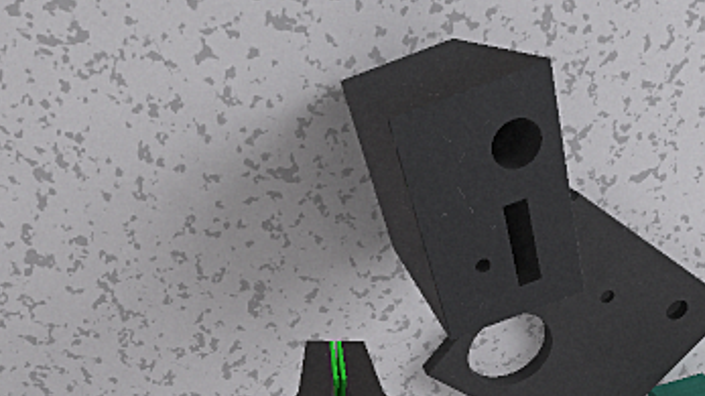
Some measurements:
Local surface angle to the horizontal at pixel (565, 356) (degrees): 0
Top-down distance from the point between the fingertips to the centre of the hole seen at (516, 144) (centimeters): 9
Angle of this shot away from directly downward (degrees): 24
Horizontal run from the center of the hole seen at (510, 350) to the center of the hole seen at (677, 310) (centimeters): 10
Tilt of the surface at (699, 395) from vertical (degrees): 0
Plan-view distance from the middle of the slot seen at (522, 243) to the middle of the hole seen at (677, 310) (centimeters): 16
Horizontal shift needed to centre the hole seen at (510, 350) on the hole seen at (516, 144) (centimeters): 15
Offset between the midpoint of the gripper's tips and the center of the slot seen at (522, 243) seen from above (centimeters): 7
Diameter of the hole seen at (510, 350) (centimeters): 5
